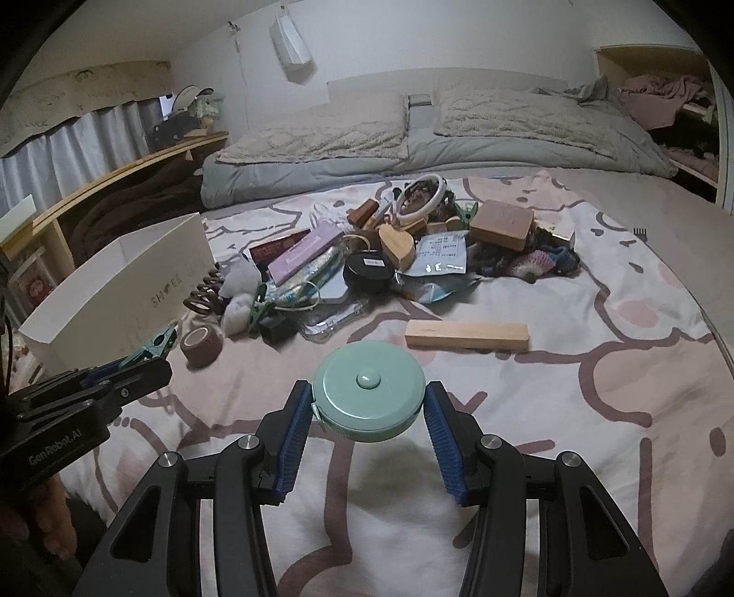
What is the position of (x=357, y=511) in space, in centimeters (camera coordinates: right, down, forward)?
(-0.6, 9.8, 11.8)

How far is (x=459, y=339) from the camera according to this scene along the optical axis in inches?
8.06

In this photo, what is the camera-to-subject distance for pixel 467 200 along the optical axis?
0.477m

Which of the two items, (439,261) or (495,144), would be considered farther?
(495,144)

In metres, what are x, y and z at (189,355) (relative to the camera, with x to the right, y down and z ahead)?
(-0.177, 0.038, 0.236)

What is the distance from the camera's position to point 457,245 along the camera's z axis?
26.9 centimetres

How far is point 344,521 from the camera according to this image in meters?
0.114

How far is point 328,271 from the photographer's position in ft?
0.936

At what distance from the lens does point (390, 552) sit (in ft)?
0.317

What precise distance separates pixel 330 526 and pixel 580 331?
22.6 centimetres

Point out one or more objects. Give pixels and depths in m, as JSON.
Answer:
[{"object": "round mint-green tape measure", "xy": [369, 391], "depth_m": 0.113}]

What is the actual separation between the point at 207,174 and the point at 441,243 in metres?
0.958

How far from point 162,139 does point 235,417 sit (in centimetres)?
149.3

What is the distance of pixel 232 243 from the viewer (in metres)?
0.531

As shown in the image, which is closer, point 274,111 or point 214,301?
point 214,301

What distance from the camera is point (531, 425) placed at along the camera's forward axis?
0.453 ft

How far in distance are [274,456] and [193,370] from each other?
22.5cm

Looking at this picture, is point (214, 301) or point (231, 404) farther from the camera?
point (214, 301)
